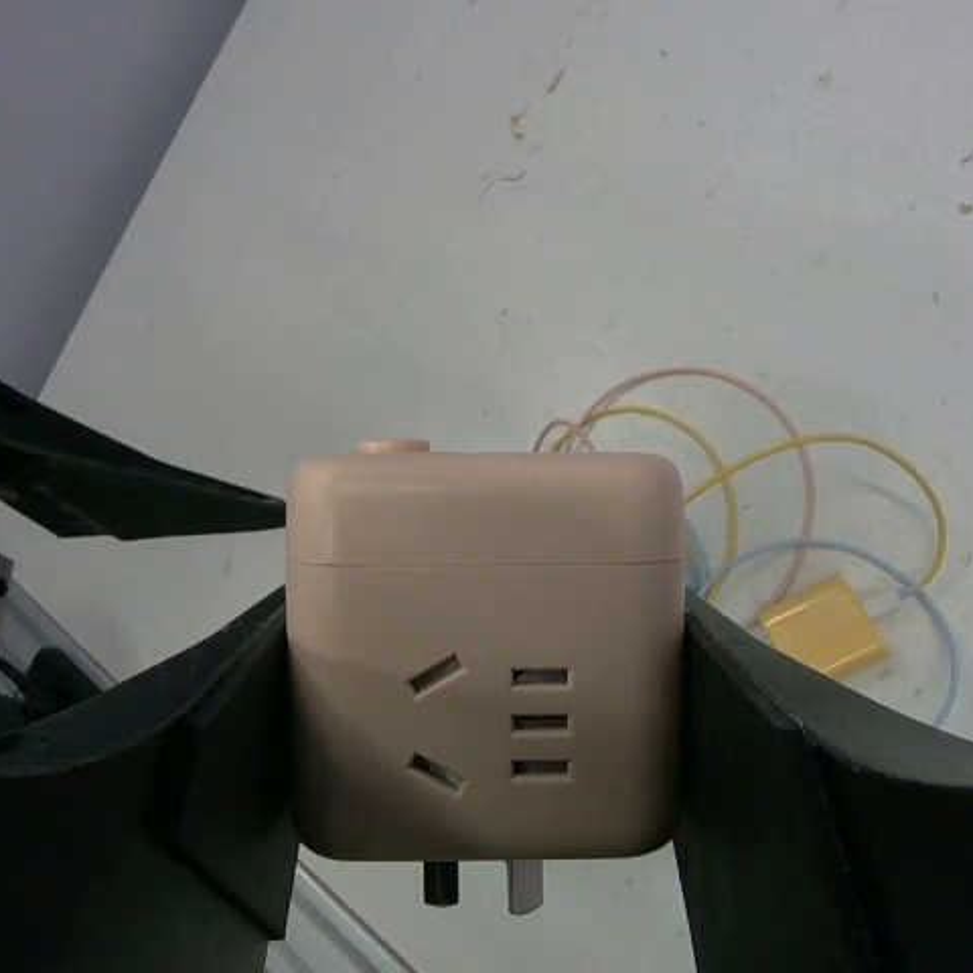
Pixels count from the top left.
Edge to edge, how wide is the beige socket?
2.1 inches
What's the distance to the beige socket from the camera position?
4.3 inches
